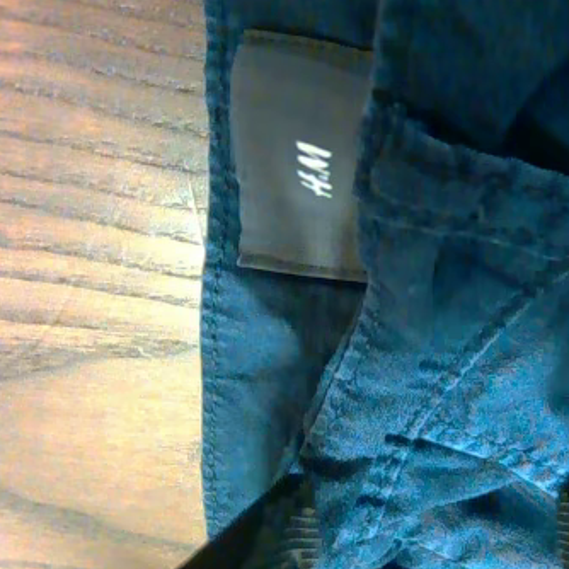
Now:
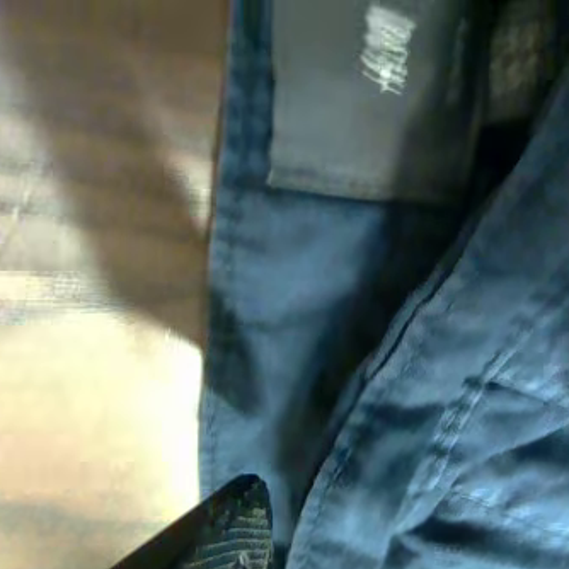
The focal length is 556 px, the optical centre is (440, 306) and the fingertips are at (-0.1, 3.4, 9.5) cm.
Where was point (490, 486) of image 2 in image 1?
[443, 539]
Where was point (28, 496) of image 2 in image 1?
[78, 503]
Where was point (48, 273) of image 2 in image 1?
[92, 329]
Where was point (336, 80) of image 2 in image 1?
[282, 192]
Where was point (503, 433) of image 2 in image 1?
[440, 488]
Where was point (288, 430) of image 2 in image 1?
[268, 467]
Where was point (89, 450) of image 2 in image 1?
[121, 469]
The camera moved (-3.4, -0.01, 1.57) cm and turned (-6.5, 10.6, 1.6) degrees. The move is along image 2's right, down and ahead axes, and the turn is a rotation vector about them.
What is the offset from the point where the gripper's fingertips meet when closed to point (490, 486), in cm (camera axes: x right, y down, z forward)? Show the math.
In image 1: (443, 539)
Lens distortion: small
Corrected for the turn = (443, 539) rotated by (6.5, -10.6, -1.6) degrees = (346, 472)
Disparity in x = 346 − 490 = -144 px
Pixels from centre = 346 − 440 = -94 px
Depth = (focal length × move right − pixels from centre × move ahead) ÷ disparity = (556 × (-3.4) − (-94) × 1.57) ÷ (-144) = (-1890.4 − (-147.58)) ÷ (-144) = -1742.82 ÷ (-144) = 12.1 cm
Right of the camera = (x − centre x) × depth ÷ focal length = (490 − 440) × 12.1 ÷ 556 = 1.1 cm
Down from the camera = (y − centre y) × depth ÷ focal length = (486 − 306) × 12.1 ÷ 556 = 3.9 cm
Offset = (right, down, depth) − fingertips = (1.1, 3.9, 12.1) − (-0.1, 3.4, 9.5) = (1.2, 0.5, 2.6) cm
Would the fingertips close on that exact spot? no
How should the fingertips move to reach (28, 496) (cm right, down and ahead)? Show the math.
In image 1: (78, 503)
Lens distortion: small
Corrected for the turn = (78, 503) rotated by (6.5, -10.6, -1.6) degrees = (-66, 471)
Disparity in x = -66 − 28 = -94 px
Pixels from centre = -66 − 440 = -506 px
Depth = (focal length × move right − pixels from centre × move ahead) ÷ disparity = (556 × (-3.4) − (-506) × 1.57) ÷ (-94) = (-1890.4 − (-794.42)) ÷ (-94) = -1095.98 ÷ (-94) = 11.7 cm
Right of the camera ≈ -8.8 cm
Down from the camera ≈ 4.1 cm
Offset = (right, down, depth) − fingertips = (-8.8, 4.1, 11.7) − (-0.1, 3.4, 9.5) = (-8.7, 0.7, 2.2) cm
Would the fingertips close on that exact spot? no
